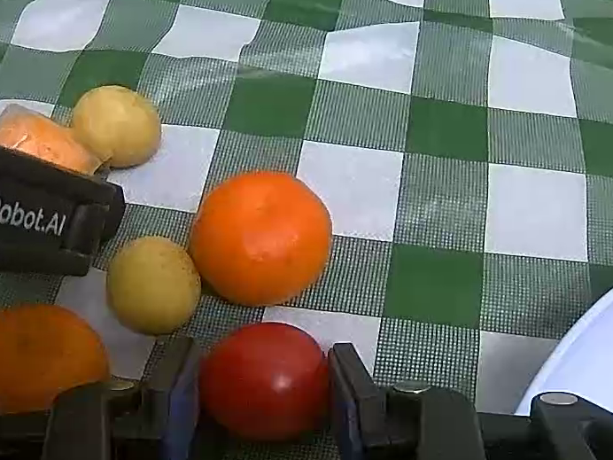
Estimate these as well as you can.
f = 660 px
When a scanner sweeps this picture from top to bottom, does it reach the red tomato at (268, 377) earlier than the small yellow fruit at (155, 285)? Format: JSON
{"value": "no"}
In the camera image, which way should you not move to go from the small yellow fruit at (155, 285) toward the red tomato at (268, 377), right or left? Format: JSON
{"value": "left"}
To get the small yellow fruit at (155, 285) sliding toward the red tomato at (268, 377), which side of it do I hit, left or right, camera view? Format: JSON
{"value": "left"}
